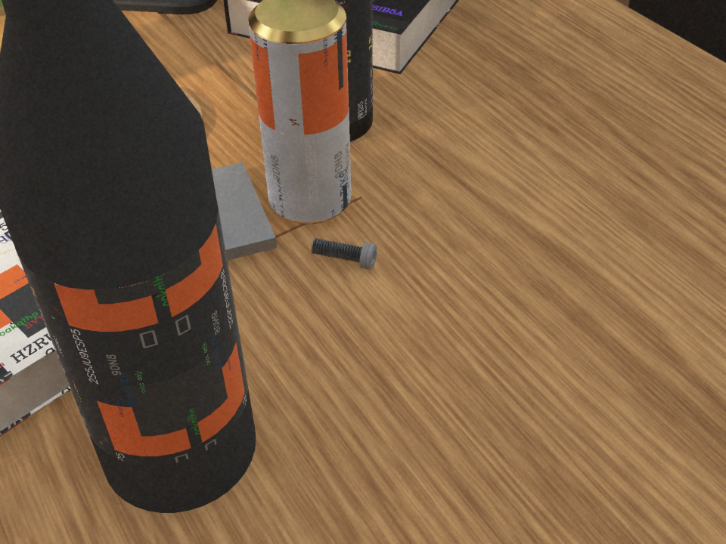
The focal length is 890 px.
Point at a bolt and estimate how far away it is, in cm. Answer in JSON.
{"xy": [346, 251], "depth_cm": 52.5}
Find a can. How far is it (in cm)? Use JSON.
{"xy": [303, 106], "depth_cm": 49.0}
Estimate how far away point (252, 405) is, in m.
0.46
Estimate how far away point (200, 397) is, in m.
0.37
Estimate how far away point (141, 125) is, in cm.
28.5
